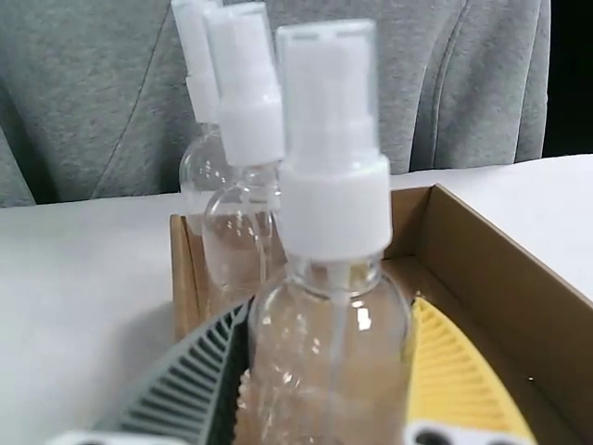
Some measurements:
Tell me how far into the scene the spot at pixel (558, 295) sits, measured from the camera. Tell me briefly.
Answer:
The spot at pixel (558, 295) has a depth from the camera of 0.170 m.
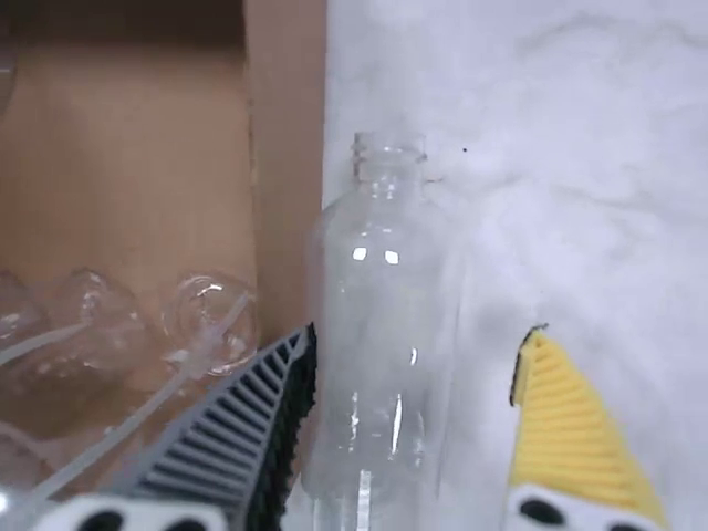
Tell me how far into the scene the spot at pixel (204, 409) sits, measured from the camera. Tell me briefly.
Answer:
The spot at pixel (204, 409) has a depth from the camera of 0.096 m.
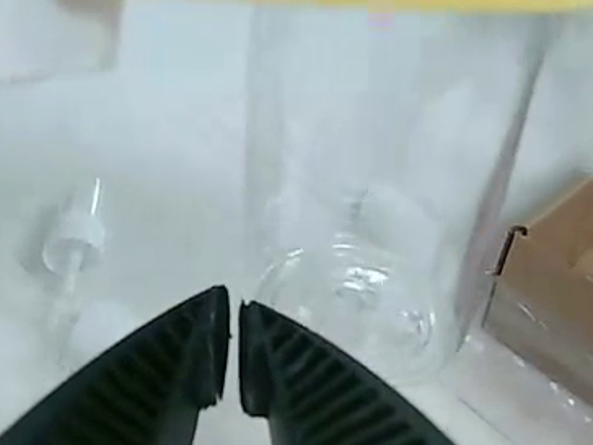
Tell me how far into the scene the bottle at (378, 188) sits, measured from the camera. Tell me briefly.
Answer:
The bottle at (378, 188) has a depth from the camera of 0.344 m.
